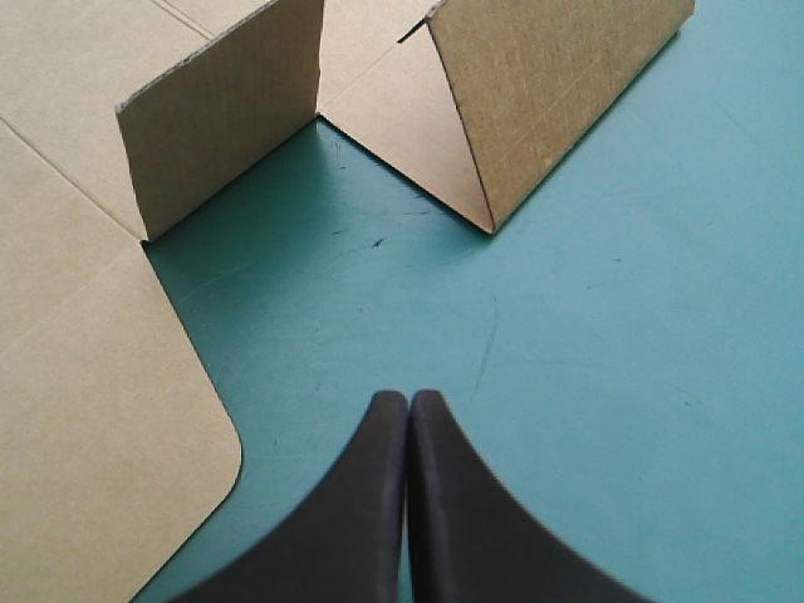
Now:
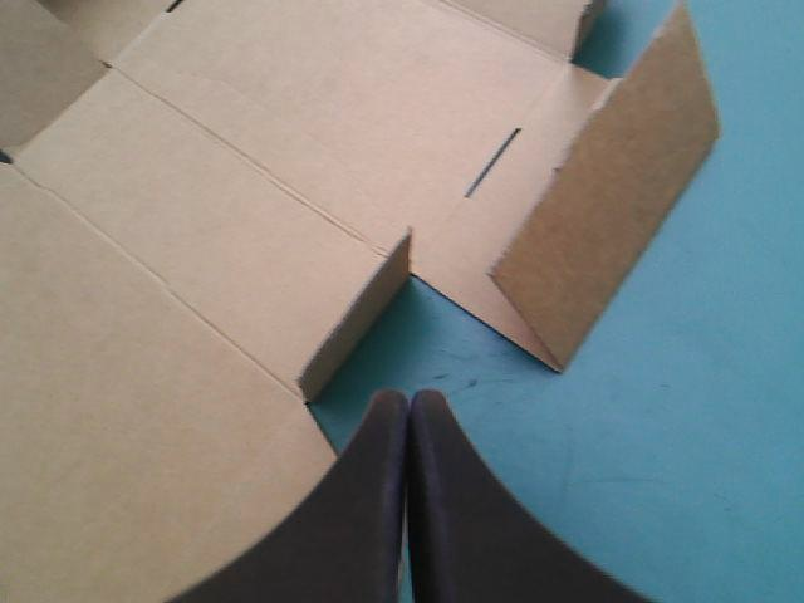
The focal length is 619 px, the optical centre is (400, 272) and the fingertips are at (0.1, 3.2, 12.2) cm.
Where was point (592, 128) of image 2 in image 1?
out of view
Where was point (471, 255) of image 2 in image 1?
[397, 102]
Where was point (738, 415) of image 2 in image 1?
[701, 297]
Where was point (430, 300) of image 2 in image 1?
[337, 146]
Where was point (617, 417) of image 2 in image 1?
[556, 292]
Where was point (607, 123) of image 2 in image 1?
out of view
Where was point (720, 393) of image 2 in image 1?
[681, 273]
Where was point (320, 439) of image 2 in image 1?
[156, 289]
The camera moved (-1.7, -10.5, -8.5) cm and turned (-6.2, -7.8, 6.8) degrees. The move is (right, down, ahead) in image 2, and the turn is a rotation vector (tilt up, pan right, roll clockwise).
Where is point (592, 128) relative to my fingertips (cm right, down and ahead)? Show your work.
Match in image 1: out of view, so can't triangulate
Depth by eye ≈ 29.7 cm
Right of the camera = (x - centre x) · depth / focal length = (592 - 400) · 29.7 / 619 = 9.2 cm
Down from the camera = (y - centre y) · depth / focal length = (128 - 272) · 29.7 / 619 = -6.9 cm
From the fingertips = (right, down, depth) - fingertips = (9.2, -6.9, 29.7) - (0.1, 3.2, 12.2) = (9.1, -10.1, 17.5) cm
Between the fingers? no
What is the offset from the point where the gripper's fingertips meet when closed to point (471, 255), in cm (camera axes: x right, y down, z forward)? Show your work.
Match in image 1: (397, 102)
Lens distortion: small
With the camera's turn undone = (397, 102) rotated by (6.2, 7.8, -6.8) degrees = (458, 23)
Parallax in y = 23 - 255 = -232 px
Pixels from centre = 23 - 272 = -249 px
Depth = (focal length · move down - pixels from centre · move ahead) / parallax = (619 · (-10.5) - (-249) · (-8.5)) / (-232) = (-6499.5 - 2116.5) / (-232) = -8616 / (-232) = 37.1 cm
Right of the camera = (x - centre x) · depth / focal length = (471 - 400) · 37.1 / 619 = 4.3 cm
Down from the camera = (y - centre y) · depth / focal length = (255 - 272) · 37.1 / 619 = -1.0 cm
From the fingertips = (right, down, depth) - fingertips = (4.3, -1.0, 37.1) - (0.1, 3.2, 12.2) = (4.2, -4.2, 24.9) cm
Between the fingers? no
